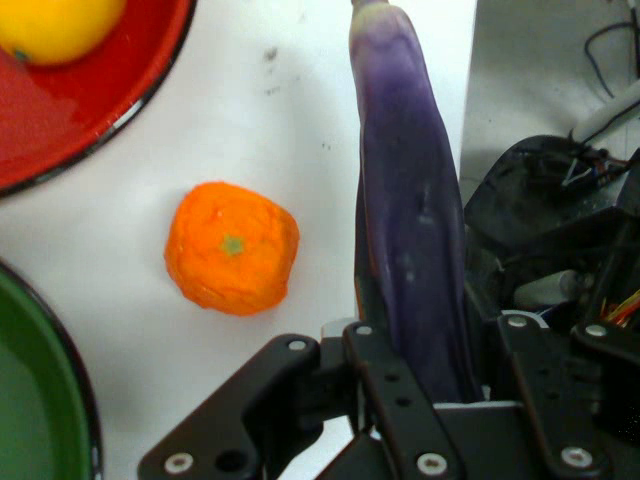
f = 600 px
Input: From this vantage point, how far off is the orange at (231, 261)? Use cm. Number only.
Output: 25.8
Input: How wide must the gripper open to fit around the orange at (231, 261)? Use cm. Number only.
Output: 5.6
